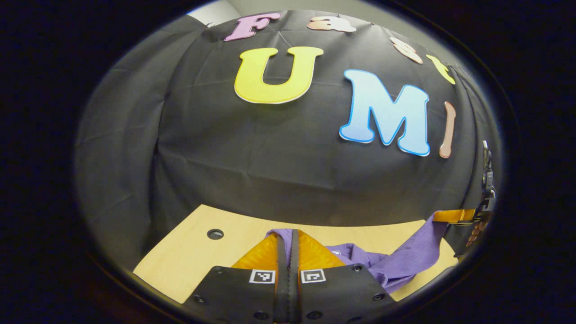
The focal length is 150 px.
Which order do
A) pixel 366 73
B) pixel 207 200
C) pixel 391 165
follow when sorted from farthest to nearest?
pixel 207 200 > pixel 391 165 > pixel 366 73

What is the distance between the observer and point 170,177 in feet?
1.876

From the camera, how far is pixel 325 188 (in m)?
0.469

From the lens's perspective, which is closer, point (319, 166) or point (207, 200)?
point (319, 166)

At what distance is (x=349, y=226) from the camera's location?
20.45 inches

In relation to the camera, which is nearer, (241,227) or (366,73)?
(366,73)

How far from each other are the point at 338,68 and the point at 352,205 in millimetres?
536

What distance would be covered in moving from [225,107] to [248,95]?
0.312 ft

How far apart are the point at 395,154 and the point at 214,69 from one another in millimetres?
760

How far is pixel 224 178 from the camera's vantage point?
0.514m

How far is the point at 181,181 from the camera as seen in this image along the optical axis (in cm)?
56.6

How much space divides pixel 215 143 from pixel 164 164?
40.3cm

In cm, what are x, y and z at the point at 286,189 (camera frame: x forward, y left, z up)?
(48.9, 0.2, -9.0)

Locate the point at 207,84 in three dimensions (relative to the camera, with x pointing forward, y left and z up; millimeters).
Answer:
(409, 312, 359)

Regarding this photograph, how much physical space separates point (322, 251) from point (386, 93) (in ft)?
1.648

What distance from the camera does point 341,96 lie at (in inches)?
13.95

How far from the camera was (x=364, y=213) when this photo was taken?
1.597 ft

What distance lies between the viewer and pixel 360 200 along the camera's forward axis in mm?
468

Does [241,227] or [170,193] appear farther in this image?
[170,193]

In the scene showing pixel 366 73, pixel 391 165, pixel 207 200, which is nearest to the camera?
pixel 366 73

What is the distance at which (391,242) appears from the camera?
38.7 centimetres

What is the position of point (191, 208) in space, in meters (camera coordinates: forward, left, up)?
(0.623, 0.524, -0.261)

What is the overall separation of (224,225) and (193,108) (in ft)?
1.730
